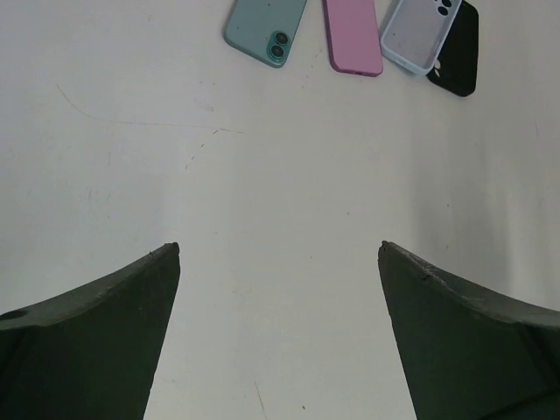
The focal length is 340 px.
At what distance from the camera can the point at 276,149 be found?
0.351 meters

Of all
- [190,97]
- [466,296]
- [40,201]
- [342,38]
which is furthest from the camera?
[342,38]

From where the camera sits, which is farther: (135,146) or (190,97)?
(190,97)

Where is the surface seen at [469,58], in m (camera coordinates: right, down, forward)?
(0.262, -0.217, 0.476)

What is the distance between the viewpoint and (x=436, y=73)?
1.471 feet

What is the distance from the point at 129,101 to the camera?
1.000 feet

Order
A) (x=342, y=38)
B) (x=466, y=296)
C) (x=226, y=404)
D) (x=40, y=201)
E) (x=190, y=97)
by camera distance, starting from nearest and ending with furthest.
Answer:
1. (x=466, y=296)
2. (x=40, y=201)
3. (x=226, y=404)
4. (x=190, y=97)
5. (x=342, y=38)

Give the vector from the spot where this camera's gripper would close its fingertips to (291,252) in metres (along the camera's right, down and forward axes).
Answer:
(0.010, 0.021, 0.187)

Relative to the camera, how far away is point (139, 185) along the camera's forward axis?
295 millimetres

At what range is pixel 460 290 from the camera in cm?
9.3

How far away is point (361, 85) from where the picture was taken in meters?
0.407

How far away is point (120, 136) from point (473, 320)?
0.301m

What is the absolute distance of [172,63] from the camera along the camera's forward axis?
0.326 m

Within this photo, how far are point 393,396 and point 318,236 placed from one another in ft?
0.602

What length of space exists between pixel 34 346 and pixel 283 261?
0.274 meters

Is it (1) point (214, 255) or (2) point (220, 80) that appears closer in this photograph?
(1) point (214, 255)

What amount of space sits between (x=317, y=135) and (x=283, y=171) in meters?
0.060

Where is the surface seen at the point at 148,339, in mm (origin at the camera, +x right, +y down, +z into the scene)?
(-46, 43, 116)

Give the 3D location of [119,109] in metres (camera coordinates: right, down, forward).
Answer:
(-0.145, -0.091, 0.300)

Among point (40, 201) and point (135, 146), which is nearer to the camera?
point (40, 201)

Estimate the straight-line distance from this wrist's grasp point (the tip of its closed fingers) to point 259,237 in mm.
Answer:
179

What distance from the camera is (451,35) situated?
469 millimetres

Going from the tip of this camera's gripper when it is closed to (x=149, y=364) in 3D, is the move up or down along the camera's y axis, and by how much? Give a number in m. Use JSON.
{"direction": "down", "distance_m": 0.034}

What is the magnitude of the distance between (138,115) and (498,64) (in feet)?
1.693

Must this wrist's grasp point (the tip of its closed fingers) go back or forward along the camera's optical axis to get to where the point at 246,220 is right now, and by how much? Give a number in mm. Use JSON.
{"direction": "forward", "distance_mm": 176}

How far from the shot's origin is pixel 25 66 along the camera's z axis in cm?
27.9

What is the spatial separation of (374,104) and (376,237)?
0.160 m
